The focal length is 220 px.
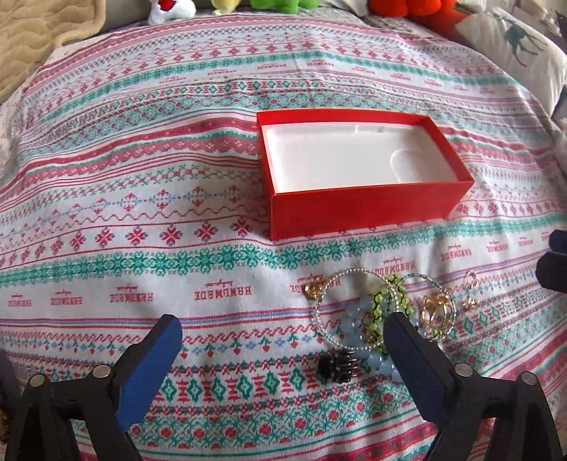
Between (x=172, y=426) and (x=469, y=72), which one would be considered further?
(x=469, y=72)

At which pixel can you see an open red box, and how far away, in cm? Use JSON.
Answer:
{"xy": [358, 209], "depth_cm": 19.1}

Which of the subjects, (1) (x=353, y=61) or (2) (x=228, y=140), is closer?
(2) (x=228, y=140)

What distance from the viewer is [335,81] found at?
1.016ft

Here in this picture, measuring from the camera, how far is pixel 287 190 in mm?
187

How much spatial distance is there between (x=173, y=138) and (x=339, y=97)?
200 mm

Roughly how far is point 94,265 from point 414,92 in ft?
1.584

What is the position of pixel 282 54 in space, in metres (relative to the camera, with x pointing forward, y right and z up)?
(0.327, -0.002, 0.282)

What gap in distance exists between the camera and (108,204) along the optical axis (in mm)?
190

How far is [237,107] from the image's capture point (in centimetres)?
26.0

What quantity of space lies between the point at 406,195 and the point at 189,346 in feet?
0.638

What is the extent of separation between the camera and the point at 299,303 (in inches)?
7.40

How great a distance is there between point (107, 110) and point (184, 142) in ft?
0.475

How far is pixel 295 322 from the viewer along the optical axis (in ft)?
0.584

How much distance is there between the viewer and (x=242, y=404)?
0.473ft

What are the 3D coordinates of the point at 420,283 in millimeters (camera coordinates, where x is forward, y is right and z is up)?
(200, 118, -39)

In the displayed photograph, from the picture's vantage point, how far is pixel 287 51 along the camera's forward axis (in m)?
0.329
